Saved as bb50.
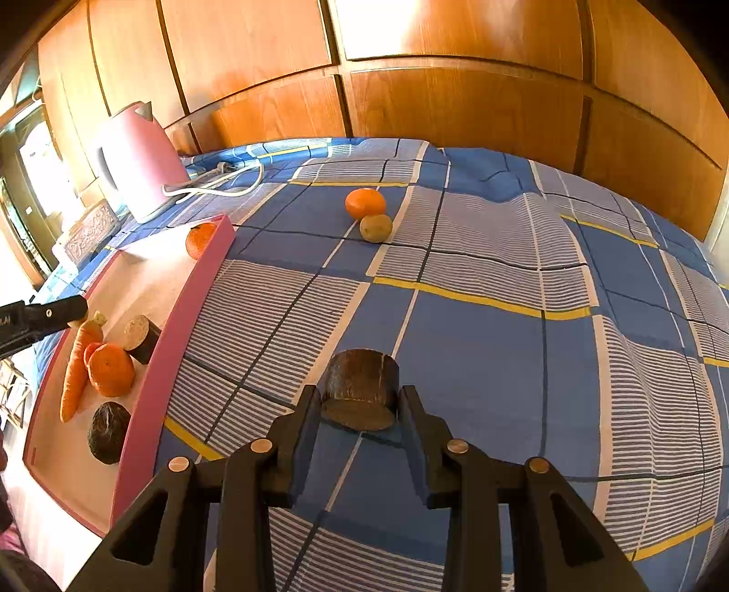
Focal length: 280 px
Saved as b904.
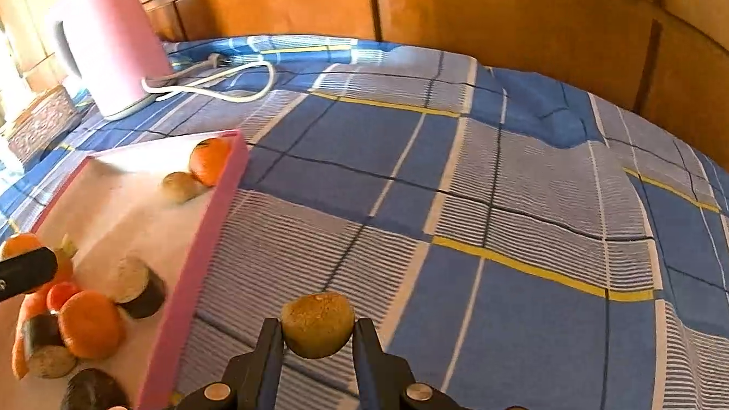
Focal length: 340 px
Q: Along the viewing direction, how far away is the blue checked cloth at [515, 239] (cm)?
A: approx. 19.0 cm
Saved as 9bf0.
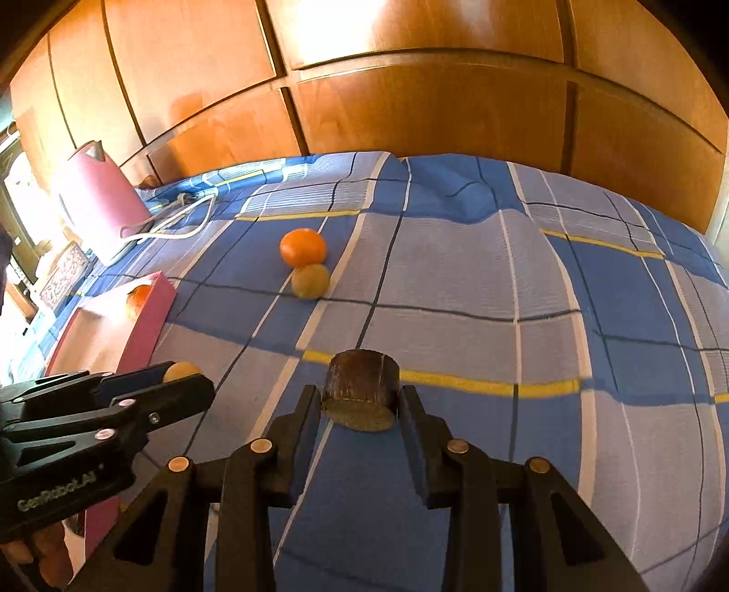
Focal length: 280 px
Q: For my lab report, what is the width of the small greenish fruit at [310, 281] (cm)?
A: approx. 2.8 cm
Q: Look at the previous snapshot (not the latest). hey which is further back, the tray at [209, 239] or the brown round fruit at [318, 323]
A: the tray
